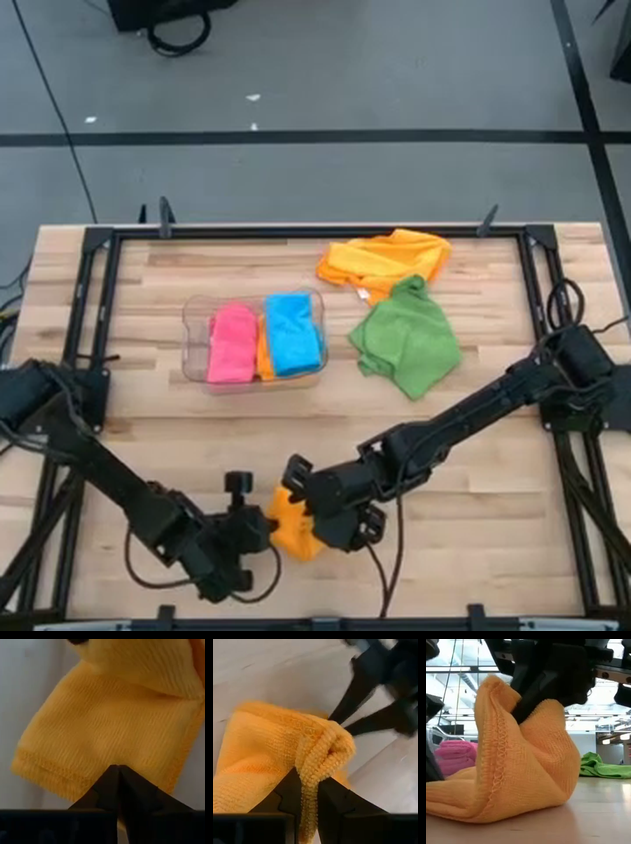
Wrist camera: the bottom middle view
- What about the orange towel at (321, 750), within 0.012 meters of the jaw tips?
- no
